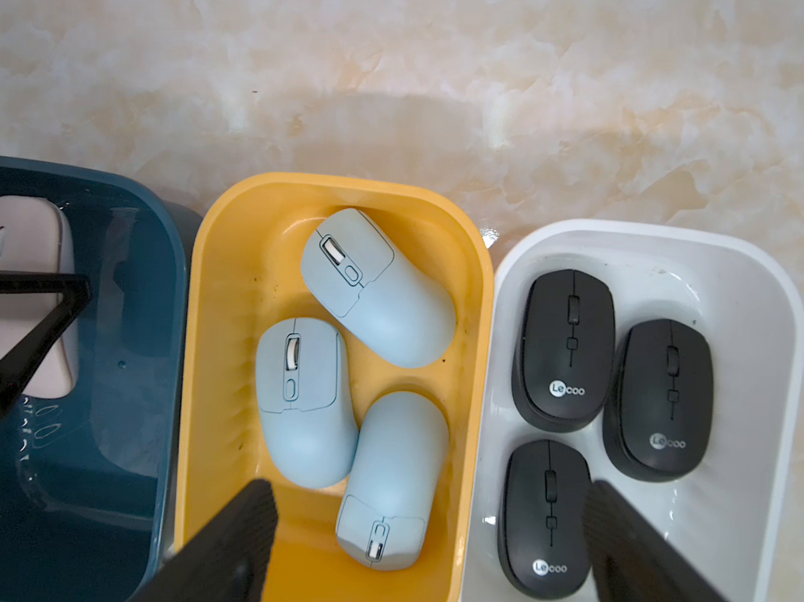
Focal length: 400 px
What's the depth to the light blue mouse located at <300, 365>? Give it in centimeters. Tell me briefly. About 25.0 centimetres.
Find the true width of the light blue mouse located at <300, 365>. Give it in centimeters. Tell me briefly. Maybe 5.6 centimetres.
